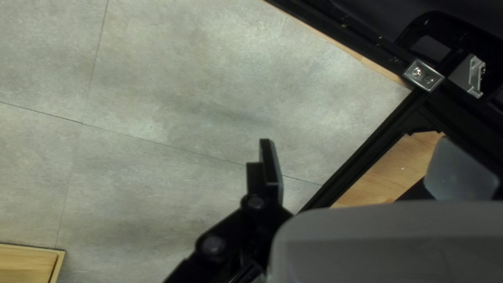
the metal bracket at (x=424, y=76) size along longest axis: 3.3 cm
